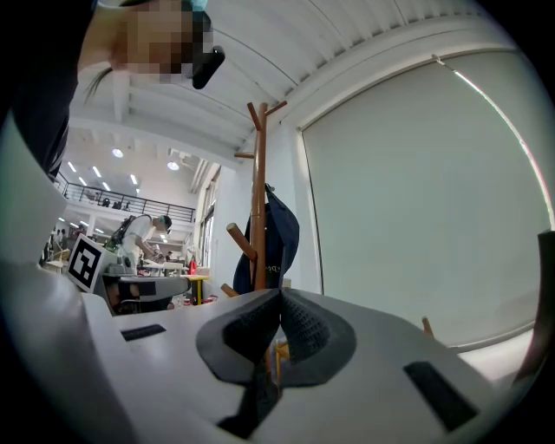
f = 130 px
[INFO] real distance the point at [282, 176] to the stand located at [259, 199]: 0.994 m
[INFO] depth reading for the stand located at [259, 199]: 0.296 m
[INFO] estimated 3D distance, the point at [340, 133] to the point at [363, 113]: 0.308 m
